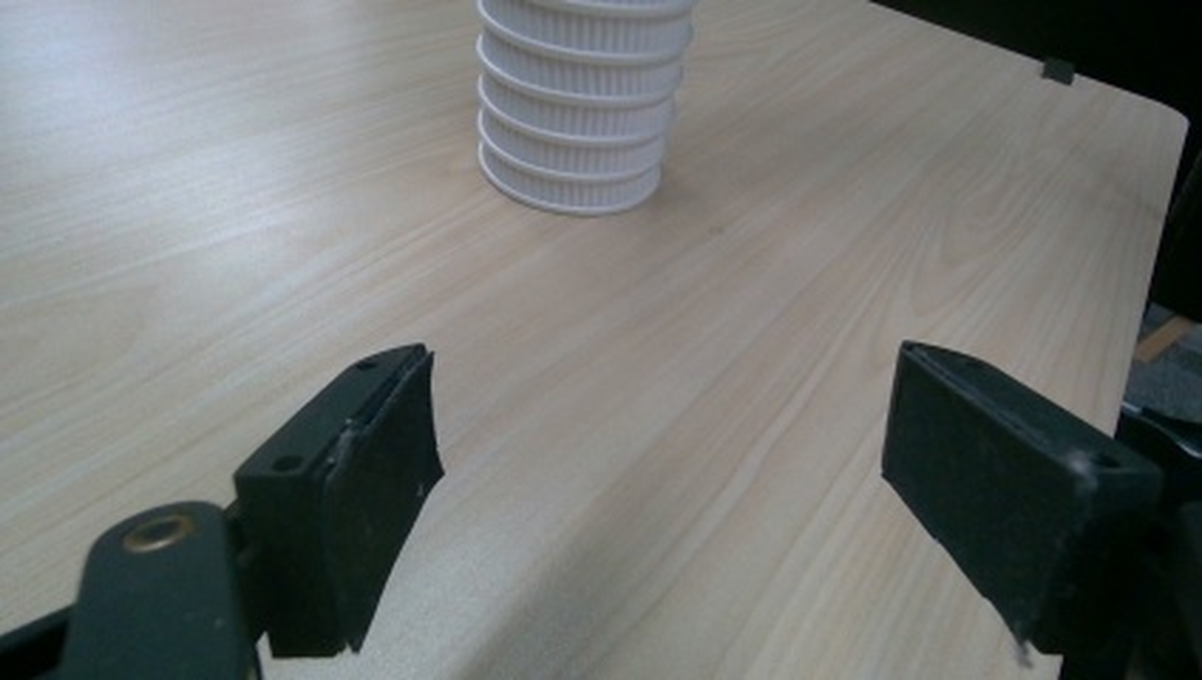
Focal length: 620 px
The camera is 5.6 inches above the table.
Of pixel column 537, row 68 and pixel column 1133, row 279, pixel column 537, row 68 is higher.
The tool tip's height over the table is 2.2 inches.
